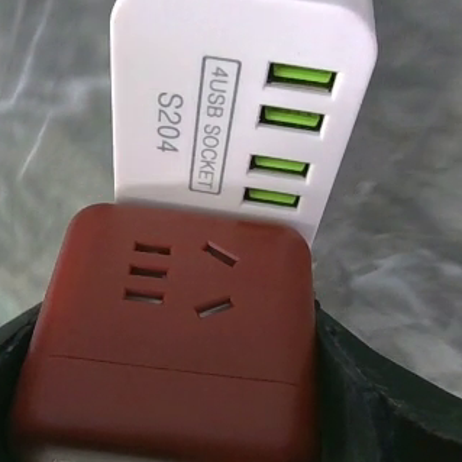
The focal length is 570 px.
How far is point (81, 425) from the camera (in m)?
0.097
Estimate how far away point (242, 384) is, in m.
0.103
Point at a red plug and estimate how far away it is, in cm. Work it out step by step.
Pixel: (162, 417)
Endpoints: (28, 358), (313, 391)
Span in the image = √((313 - 28)² + (391 - 358)²) = 287 px
Real span ≈ 5.3 cm
Depth = focal length × real span / span in the image = 570 × 5.3 / 287 = 10.5 cm
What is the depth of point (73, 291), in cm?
11.4
